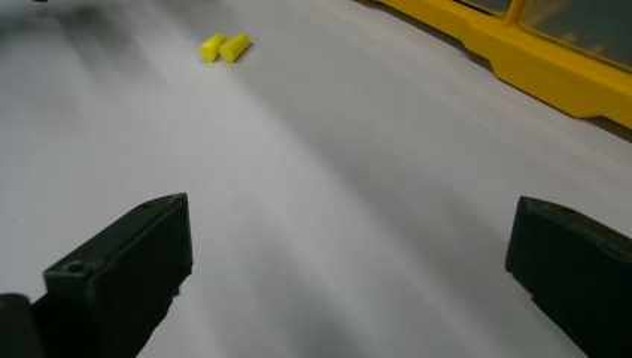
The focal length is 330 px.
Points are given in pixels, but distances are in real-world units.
Between point (x=301, y=209) and point (x=519, y=81), the distance is 14.6 cm.
The camera sees point (x=301, y=209) at a depth of 15.7 cm.
Measured from the camera, point (x=38, y=227) is 16.7 cm away.
